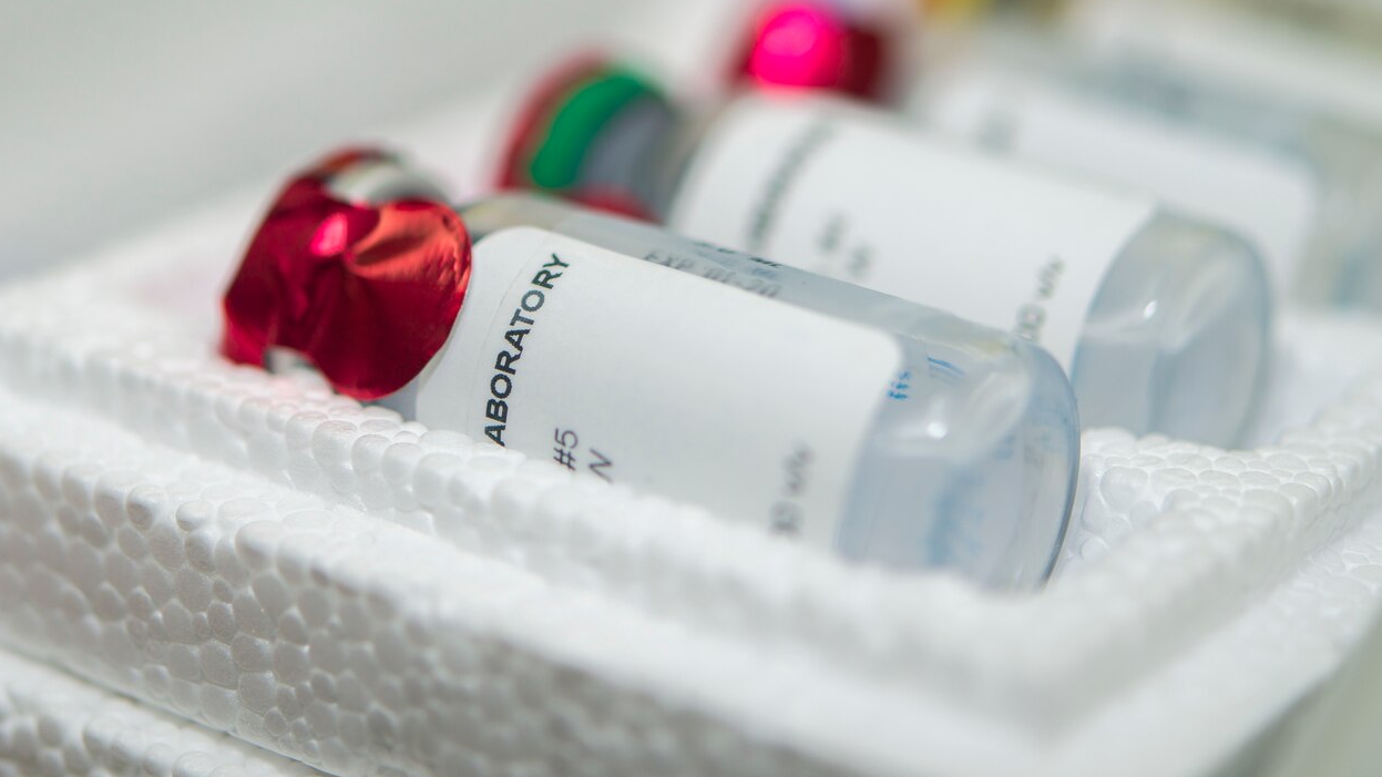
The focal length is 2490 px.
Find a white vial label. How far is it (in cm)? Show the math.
Position in the image: (661, 382)
Opposite edges: (456, 325), (866, 436)
Size in pixels = √((866 - 456)² + (436 - 325)²) = 425 px
Physical size ≈ 2.4 cm
Distance = focal length × physical size / size in pixels = 2490 × 2.4 / 425 = 14.1 cm
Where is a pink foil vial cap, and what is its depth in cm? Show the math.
Position in the image: (811, 47)
Opposite edges: (745, 34), (889, 61)
Size in pixels = √((889 - 745)² + (61 - 34)²) = 147 px
Physical size ≈ 1.3 cm
Distance = focal length × physical size / size in pixels = 2490 × 1.3 / 147 = 22.0 cm
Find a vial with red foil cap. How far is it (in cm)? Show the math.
Position in the image: (669, 368)
Opposite edges: (253, 246), (1072, 490)
Size in pixels = √((1072 - 253)² + (490 - 246)²) = 855 px
Physical size ≈ 5.0 cm
Distance = focal length × physical size / size in pixels = 2490 × 5.0 / 855 = 14.6 cm
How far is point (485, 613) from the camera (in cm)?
13.8
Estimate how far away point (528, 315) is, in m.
0.147
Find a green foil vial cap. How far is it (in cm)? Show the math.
Position in the image: (587, 134)
Opposite edges: (499, 183), (661, 90)
Size in pixels = √((661 - 499)² + (183 - 90)²) = 187 px
Physical size ≈ 1.4 cm
Distance = focal length × physical size / size in pixels = 2490 × 1.4 / 187 = 18.6 cm
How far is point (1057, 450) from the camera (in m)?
0.144
